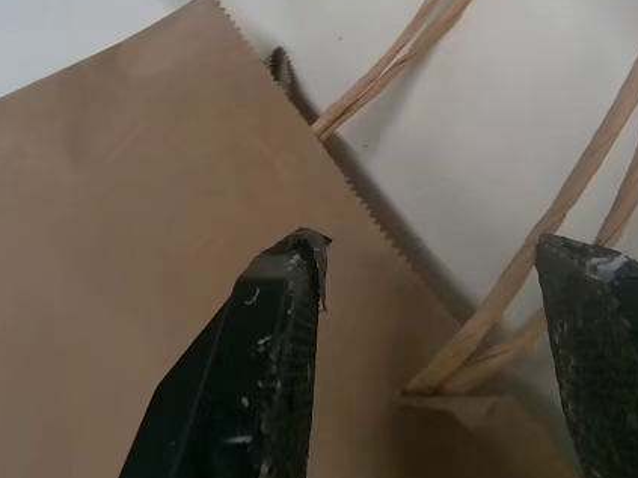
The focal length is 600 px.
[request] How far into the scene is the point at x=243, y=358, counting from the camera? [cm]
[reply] 7 cm.
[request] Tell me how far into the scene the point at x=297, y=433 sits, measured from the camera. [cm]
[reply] 8 cm.
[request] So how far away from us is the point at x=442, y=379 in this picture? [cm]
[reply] 10 cm.
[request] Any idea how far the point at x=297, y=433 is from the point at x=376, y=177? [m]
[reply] 0.09 m.
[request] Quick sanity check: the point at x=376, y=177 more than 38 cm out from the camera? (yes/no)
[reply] No.
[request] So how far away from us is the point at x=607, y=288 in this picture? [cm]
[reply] 7 cm.
